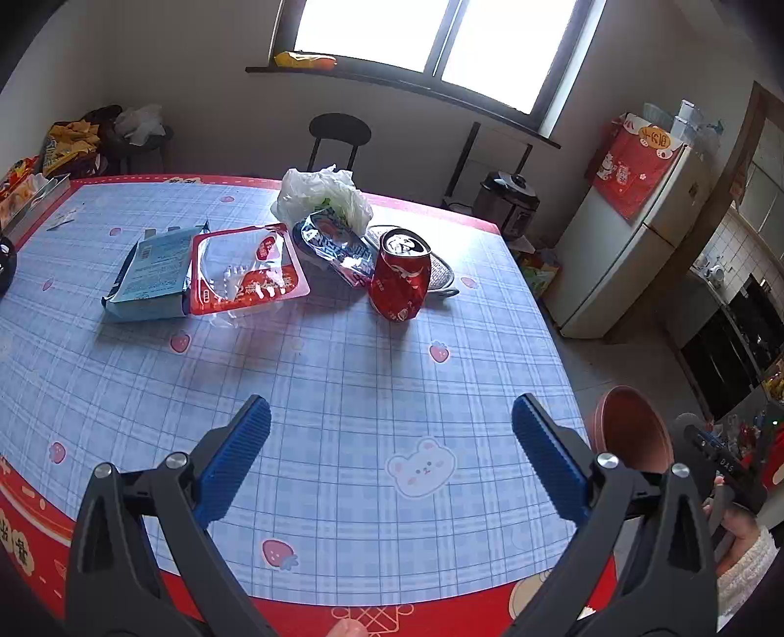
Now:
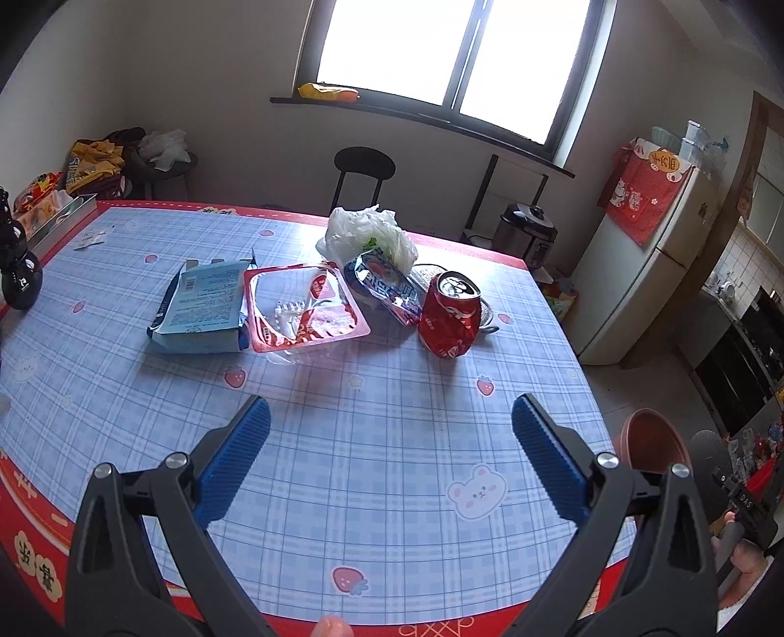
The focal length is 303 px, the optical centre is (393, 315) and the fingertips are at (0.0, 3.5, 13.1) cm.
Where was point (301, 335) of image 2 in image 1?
[239, 296]
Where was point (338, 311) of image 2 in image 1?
[280, 271]
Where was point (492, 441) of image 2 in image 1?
[442, 413]
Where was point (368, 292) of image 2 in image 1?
[313, 252]
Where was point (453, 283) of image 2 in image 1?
[400, 241]
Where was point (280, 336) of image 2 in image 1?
[219, 299]
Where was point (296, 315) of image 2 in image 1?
[242, 278]
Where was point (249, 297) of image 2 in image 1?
[195, 261]
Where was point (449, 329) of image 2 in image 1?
[398, 290]
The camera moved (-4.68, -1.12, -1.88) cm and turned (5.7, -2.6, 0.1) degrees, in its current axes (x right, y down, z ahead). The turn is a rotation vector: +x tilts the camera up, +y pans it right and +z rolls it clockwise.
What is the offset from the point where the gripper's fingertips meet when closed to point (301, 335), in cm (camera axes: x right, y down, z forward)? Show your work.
In image 1: (239, 296)
Lens distortion: too large to triangulate
Estimated depth ≈ 30.0 cm
Right of the camera ≈ -9.4 cm
Down from the camera ≈ 2.1 cm
Offset = (right, down, depth) - fingertips = (-9.4, 2.1, 30.0) - (0.0, 3.5, 13.1) = (-9.4, -1.4, 16.9) cm
Between the fingers? no
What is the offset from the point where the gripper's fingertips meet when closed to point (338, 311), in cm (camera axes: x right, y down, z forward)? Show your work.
In image 1: (280, 271)
Lens distortion: too large to triangulate
Estimated depth ≈ 33.8 cm
Right of the camera = (x - centre x) · depth / focal length = (338 - 393) · 33.8 / 303 = -6.1 cm
Down from the camera = (y - centre y) · depth / focal length = (311 - 315) · 33.8 / 303 = -0.4 cm
Offset = (right, down, depth) - fingertips = (-6.1, -0.4, 33.8) - (0.0, 3.5, 13.1) = (-6.1, -3.9, 20.7) cm
Between the fingers? no
